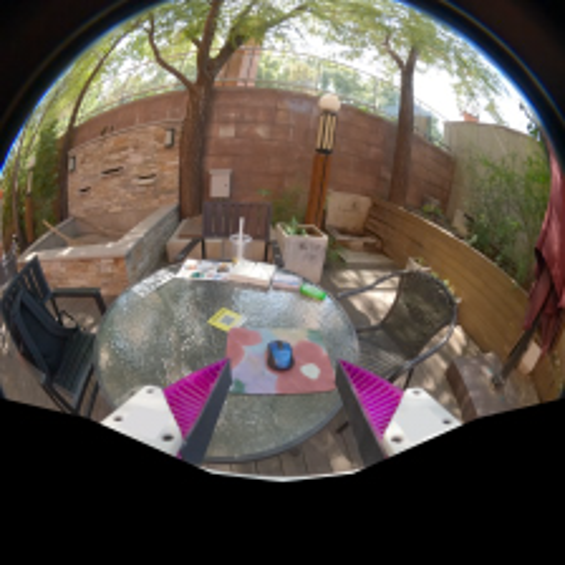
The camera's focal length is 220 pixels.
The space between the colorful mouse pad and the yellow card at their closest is 1.8 cm.
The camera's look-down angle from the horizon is 31 degrees.
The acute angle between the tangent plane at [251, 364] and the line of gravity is 89 degrees.
